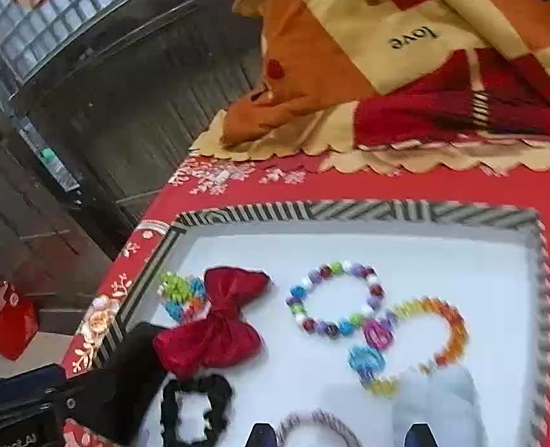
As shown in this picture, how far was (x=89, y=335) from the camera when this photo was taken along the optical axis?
14.69 inches

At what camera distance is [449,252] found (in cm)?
27.5

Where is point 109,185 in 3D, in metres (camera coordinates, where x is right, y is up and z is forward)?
(-0.510, 0.142, 1.150)

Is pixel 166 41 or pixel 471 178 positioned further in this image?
pixel 166 41

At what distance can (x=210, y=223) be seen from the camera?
39.2 centimetres

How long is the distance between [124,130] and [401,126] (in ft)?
2.566

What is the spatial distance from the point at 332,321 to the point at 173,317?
148 mm

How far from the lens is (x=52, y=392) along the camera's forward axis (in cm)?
15.3

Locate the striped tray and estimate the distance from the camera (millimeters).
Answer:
[538, 330], 186 millimeters

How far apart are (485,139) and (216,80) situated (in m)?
0.578

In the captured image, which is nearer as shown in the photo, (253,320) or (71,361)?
(253,320)

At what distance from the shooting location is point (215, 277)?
32.9 centimetres

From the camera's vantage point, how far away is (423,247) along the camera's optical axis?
0.287 meters

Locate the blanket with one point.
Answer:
(459, 30)

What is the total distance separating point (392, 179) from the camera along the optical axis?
36.9 cm

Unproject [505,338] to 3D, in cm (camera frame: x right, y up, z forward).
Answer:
(14.3, -6.6, 20.8)

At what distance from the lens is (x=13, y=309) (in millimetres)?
1973

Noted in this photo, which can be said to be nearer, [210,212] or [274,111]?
[210,212]

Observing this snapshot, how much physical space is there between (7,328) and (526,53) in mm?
2570
